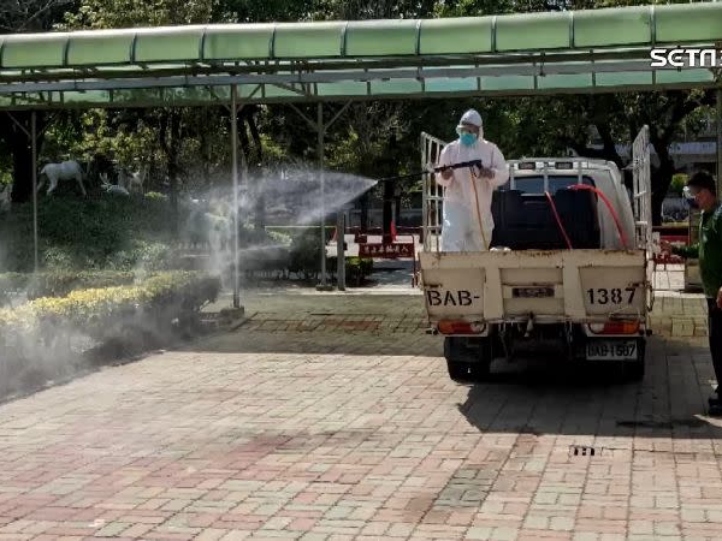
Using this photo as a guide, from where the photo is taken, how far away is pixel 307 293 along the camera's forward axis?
19.6 metres

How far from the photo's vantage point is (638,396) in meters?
9.87

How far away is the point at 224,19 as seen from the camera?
91.8ft

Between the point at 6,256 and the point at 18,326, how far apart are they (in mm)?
12422

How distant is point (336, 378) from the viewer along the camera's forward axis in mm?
11119

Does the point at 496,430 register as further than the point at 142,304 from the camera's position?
No

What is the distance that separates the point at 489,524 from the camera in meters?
5.80

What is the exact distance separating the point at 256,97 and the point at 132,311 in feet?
20.1

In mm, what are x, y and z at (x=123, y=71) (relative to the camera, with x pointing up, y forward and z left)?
(2937, 16082, 3501)

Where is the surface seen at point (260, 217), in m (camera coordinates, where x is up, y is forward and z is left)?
(1.40, 28.45, 2.63)

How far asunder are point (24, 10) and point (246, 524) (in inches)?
937

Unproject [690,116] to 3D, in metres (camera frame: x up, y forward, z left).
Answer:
(4.65, 32.18, -9.90)

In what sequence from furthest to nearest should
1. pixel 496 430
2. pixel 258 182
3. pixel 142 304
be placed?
pixel 258 182, pixel 142 304, pixel 496 430

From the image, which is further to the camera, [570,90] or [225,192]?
[225,192]

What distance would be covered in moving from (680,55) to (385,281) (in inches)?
428

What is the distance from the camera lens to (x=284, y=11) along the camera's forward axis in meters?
30.4

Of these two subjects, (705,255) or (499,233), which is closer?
(705,255)

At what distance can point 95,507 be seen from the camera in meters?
6.35

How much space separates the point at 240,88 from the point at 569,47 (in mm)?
7014

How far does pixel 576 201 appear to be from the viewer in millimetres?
10723

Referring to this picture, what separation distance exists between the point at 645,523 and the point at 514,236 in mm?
5374

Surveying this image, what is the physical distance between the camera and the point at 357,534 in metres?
5.69

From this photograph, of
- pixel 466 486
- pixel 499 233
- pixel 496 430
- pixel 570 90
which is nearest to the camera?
pixel 466 486
